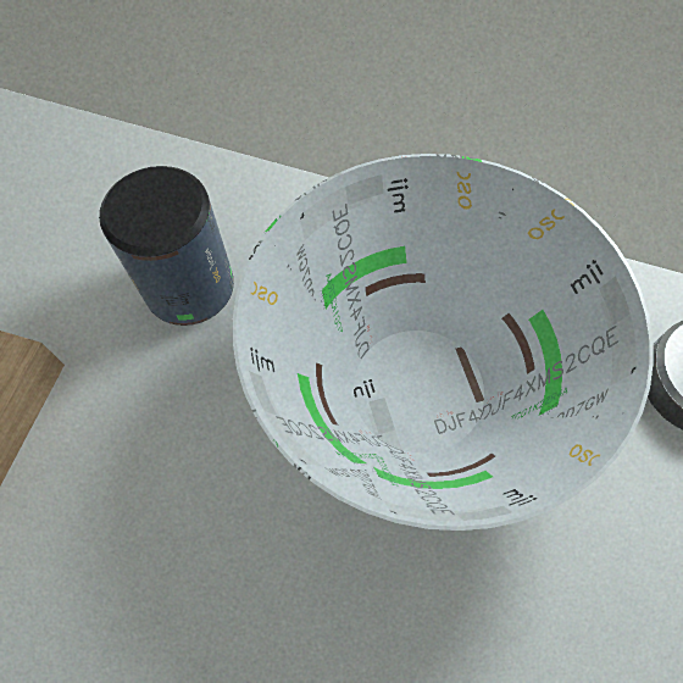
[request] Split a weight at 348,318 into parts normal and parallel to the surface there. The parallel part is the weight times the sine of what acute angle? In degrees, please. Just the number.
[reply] 58
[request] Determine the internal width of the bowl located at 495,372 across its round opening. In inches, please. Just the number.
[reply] 9.4
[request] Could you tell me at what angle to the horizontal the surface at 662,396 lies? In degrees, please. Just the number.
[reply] 89
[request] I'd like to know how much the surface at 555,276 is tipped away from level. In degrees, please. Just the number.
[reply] 60
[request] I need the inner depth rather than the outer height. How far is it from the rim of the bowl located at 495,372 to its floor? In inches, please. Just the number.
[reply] 4.8
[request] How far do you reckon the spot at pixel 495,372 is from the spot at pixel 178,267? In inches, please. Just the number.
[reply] 9.5
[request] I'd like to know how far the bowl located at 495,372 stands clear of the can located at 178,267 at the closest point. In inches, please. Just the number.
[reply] 2.0
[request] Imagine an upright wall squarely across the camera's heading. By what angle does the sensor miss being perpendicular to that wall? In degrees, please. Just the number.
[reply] 25
